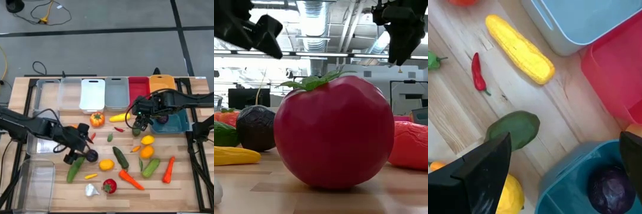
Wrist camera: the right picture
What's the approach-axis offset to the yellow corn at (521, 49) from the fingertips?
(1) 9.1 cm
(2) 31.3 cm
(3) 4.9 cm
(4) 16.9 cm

4

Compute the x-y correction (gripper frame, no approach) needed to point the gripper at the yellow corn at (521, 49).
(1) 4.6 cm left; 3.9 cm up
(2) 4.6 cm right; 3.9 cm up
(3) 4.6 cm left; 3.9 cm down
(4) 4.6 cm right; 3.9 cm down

1

